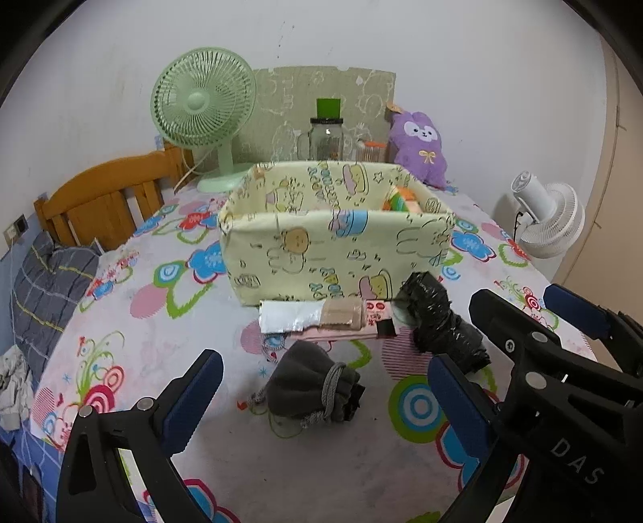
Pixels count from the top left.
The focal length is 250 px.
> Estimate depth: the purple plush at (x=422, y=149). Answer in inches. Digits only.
19.1
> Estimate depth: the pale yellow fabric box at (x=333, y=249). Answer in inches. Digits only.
7.5
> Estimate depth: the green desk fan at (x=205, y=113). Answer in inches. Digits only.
13.1
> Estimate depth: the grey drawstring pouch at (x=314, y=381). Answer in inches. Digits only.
5.7
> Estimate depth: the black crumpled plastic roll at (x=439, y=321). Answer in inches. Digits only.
7.3
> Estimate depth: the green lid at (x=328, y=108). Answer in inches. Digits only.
16.8
